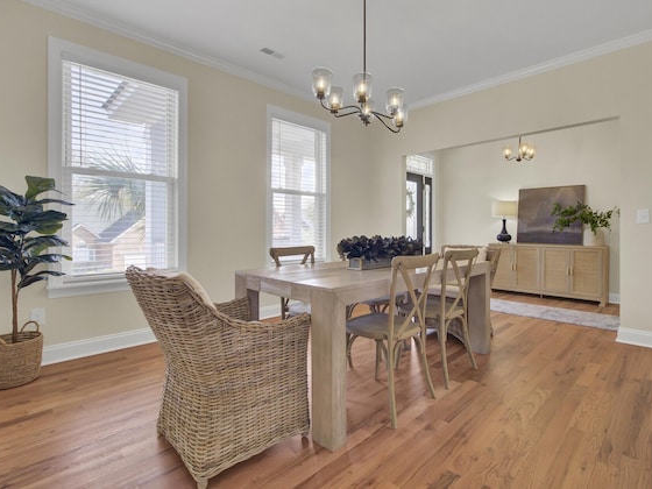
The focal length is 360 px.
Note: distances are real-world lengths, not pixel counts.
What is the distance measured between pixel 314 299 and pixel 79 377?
1962 mm

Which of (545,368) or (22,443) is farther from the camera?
(545,368)

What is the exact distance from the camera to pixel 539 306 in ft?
15.3

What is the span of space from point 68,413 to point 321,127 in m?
3.89

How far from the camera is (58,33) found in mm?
2837

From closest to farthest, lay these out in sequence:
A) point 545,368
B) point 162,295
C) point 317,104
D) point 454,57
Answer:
point 162,295, point 545,368, point 454,57, point 317,104

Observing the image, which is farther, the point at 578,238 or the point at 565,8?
the point at 578,238

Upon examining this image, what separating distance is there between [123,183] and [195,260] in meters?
0.93

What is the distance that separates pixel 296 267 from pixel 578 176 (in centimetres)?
497

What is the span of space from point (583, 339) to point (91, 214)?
4.51 m

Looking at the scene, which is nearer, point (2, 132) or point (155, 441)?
point (155, 441)

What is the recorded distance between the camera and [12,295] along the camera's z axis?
2.61m

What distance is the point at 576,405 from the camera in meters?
2.04

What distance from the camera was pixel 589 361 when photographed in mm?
2731

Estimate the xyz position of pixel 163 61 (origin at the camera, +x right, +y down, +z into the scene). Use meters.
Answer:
(-1.50, -1.70, 3.39)

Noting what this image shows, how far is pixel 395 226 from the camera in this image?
17.1ft

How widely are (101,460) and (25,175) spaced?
2.19 m

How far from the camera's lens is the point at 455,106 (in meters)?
4.38

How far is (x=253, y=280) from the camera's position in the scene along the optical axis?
2207 millimetres

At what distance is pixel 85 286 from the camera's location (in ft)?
9.81

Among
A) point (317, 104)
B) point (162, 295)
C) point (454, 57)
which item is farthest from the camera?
point (317, 104)

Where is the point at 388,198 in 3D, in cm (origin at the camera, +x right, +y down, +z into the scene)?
(92, -67, 523)

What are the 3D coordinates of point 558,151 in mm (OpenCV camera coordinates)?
(3670, -1461, 5509)
